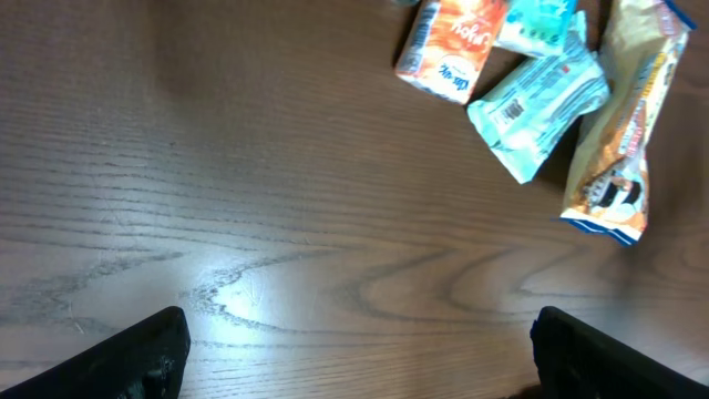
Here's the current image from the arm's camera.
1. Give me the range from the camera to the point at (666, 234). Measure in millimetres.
471 mm
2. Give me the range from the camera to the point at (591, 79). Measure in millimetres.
278 mm
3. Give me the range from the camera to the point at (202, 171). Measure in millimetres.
224 mm
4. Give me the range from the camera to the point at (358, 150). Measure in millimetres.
261 mm
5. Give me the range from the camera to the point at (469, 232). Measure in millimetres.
329 mm
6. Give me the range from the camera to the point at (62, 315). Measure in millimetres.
218 mm
